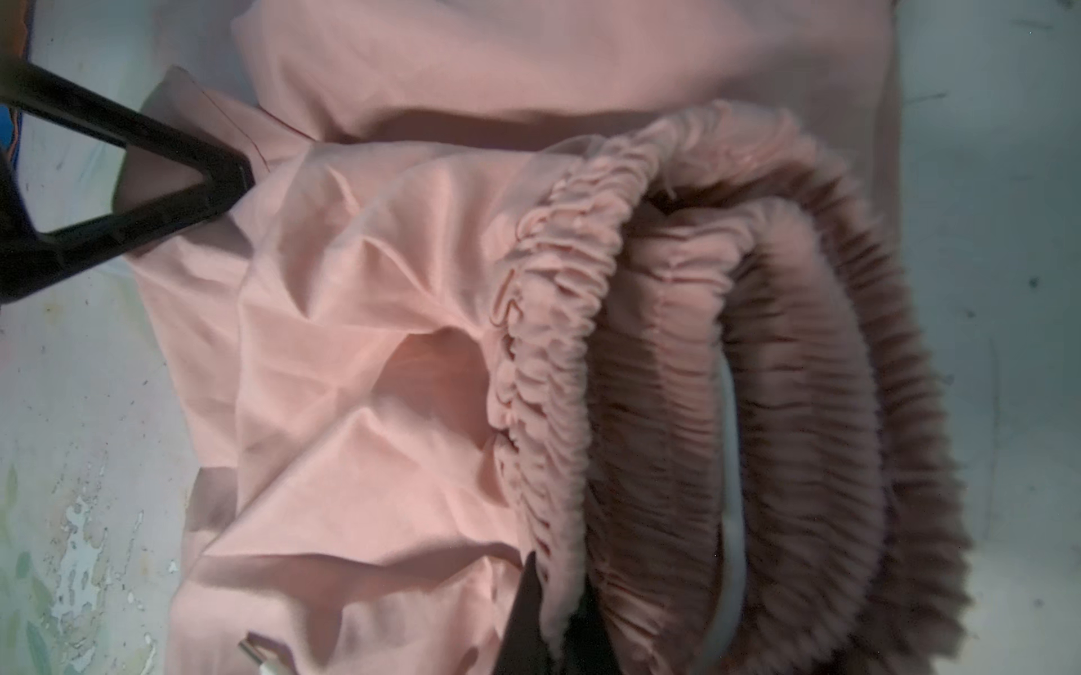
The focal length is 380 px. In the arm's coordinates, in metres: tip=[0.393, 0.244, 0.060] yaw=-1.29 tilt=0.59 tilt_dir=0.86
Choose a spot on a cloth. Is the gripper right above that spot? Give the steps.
Cloth: pixel (448, 324)
Spot straight below the gripper: (588, 503)
Offset right in the image ≈ -0.040 m
Offset up in the image ≈ 0.059 m
Image right, in the arm's axes = (cos(yaw), sin(yaw)) = (cos(-1.29), sin(-1.29)) = (0.277, -0.961)
Image up, in the arm's axes = (-sin(yaw), cos(yaw)) = (0.961, 0.277)
Move = offset right × image right + offset up × image up = -0.040 × (0.277, -0.961) + 0.059 × (0.961, 0.277) = (0.046, 0.055) m
New position = tip + move = (0.393, 0.244) + (0.046, 0.055) = (0.439, 0.299) m
Distance to move = √(0.046² + 0.055²) = 0.072 m
Lined up (within 0.02 m)? 0.072 ≥ 0.02, so no
